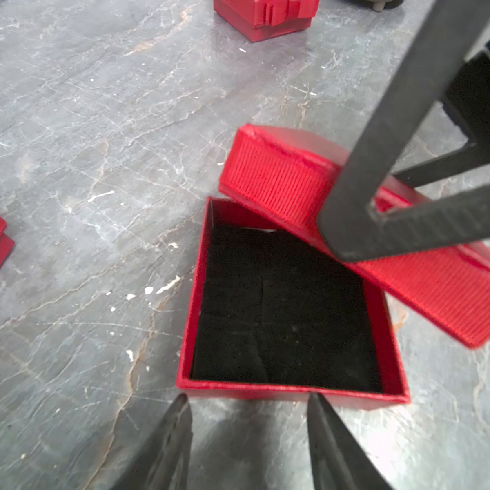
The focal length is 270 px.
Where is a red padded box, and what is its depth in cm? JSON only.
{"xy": [265, 19], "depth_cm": 26.6}
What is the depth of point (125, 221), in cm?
16.3
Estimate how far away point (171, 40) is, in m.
0.273
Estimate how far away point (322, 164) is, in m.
0.076
